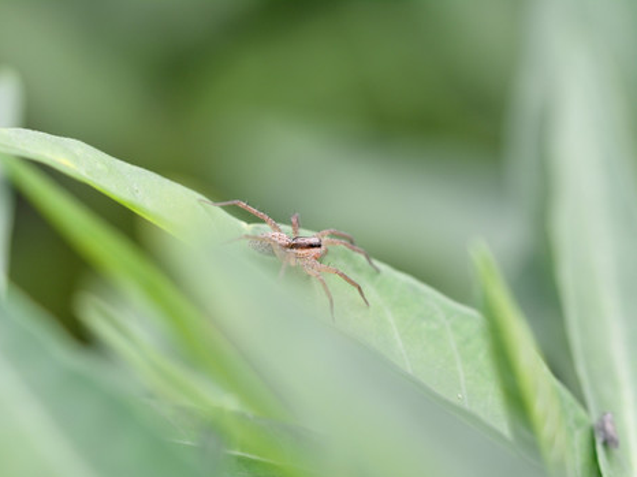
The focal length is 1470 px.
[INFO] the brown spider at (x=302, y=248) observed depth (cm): 19.0
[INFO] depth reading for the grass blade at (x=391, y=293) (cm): 14.7
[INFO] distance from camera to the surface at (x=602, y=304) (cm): 17.7
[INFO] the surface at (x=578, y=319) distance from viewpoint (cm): 17.4
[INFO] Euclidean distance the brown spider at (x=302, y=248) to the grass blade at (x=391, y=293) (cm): 4.4
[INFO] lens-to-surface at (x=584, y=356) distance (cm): 16.7
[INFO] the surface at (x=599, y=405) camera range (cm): 16.0
